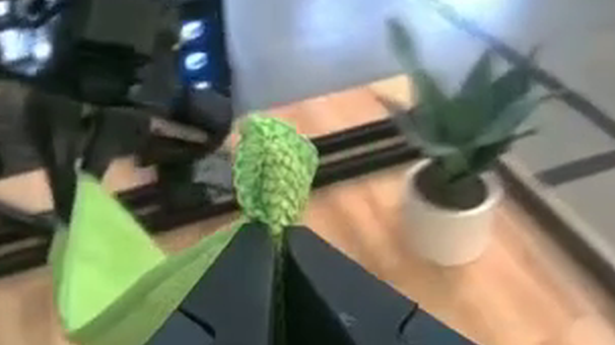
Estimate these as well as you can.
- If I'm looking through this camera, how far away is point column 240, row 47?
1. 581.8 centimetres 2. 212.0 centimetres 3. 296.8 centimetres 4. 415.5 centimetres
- 3
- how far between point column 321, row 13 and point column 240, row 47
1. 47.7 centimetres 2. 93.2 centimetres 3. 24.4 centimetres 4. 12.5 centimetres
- 1
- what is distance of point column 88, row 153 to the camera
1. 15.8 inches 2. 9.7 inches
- 1
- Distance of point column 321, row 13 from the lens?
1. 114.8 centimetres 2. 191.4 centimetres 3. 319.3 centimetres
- 3
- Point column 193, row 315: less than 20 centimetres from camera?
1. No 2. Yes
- 2
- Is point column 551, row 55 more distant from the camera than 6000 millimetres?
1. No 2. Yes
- 1
